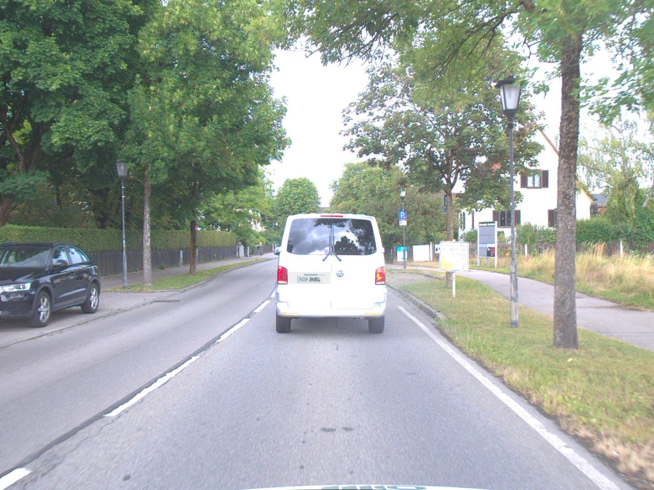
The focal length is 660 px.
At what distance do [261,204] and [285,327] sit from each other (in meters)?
50.4

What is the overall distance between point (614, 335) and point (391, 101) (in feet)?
38.9

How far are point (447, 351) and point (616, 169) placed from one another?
111 ft

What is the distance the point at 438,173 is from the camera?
17.7m

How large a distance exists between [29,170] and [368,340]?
17786mm

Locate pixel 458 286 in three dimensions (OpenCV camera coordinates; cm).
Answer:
(402, 123, 2012)

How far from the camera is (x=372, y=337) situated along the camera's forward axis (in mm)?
10629

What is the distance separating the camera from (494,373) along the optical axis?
7881mm

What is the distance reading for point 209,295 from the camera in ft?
67.7

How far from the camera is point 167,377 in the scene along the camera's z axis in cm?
751

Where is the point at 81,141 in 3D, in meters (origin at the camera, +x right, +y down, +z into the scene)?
(-7.44, -3.01, 20.13)

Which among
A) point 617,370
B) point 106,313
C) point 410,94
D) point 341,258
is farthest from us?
point 106,313

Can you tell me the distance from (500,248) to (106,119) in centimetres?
2725

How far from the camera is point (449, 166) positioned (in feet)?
66.9

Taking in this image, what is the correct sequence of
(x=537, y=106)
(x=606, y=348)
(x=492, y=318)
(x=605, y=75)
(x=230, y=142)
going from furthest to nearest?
(x=230, y=142) > (x=537, y=106) > (x=492, y=318) > (x=606, y=348) > (x=605, y=75)

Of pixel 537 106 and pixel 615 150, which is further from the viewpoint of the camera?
pixel 615 150

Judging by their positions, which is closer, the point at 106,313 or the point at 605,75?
the point at 605,75

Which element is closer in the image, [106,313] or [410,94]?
[410,94]

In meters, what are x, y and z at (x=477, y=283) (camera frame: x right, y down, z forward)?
(5.00, 1.20, 21.80)

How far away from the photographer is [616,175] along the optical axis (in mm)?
38094

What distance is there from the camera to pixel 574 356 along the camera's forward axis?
26.8 feet

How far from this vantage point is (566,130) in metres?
8.55

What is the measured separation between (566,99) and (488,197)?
9.65m
